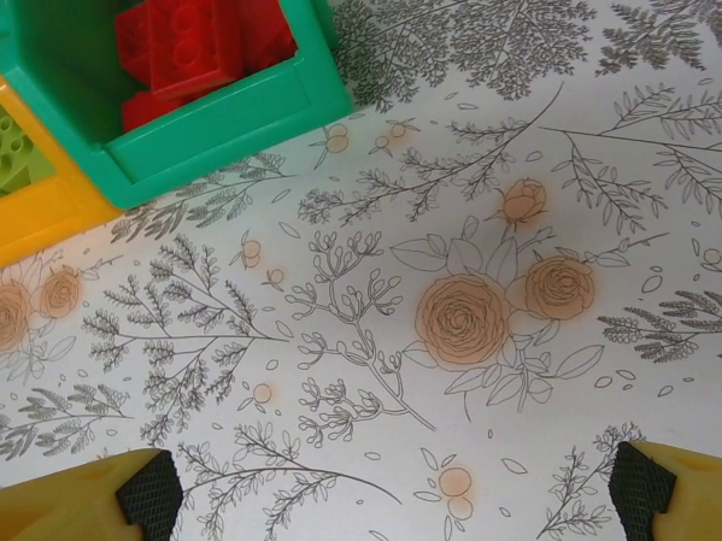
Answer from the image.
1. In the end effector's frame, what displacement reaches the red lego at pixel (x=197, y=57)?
7.7 centimeters to the left, then 7.7 centimeters up, then 14.0 centimeters forward.
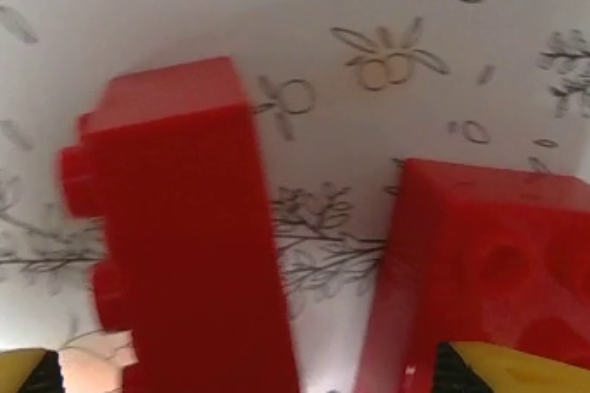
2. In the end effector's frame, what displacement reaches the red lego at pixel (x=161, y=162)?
1.1 centimeters to the left, then 3.3 centimeters up, then 0.2 centimeters forward.
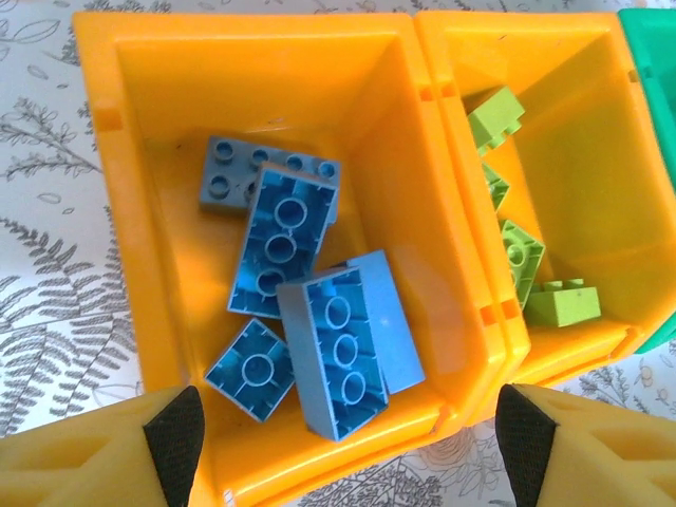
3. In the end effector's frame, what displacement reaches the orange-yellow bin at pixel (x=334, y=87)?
0.6 centimeters to the left, then 5.9 centimeters up, then 13.2 centimeters forward.
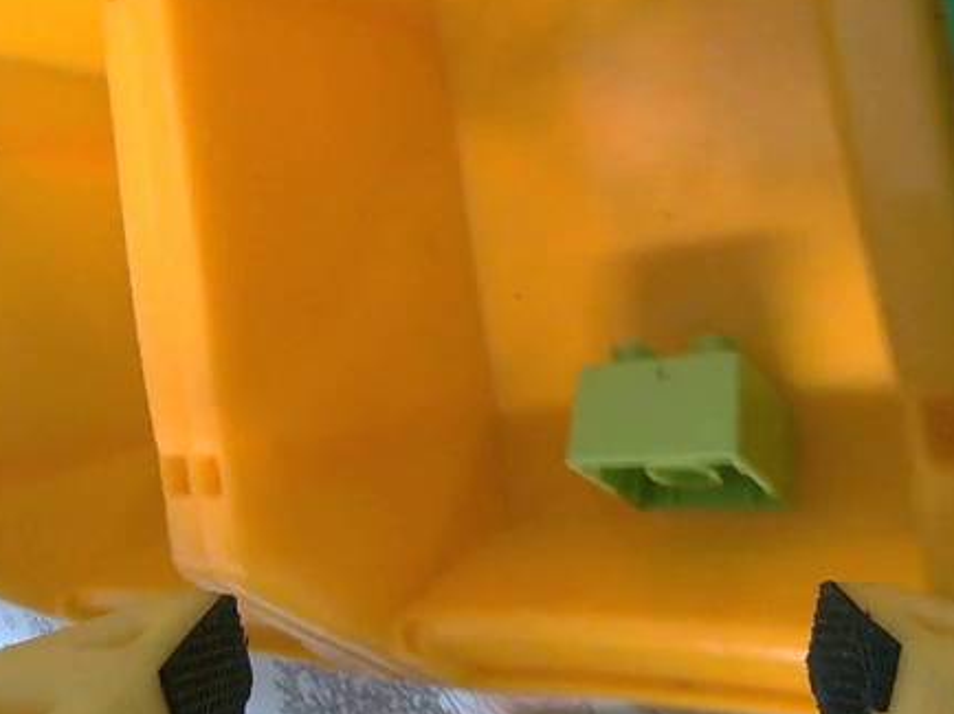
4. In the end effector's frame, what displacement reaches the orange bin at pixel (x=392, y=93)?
2.8 centimeters to the left, then 3.4 centimeters up, then 11.8 centimeters forward.
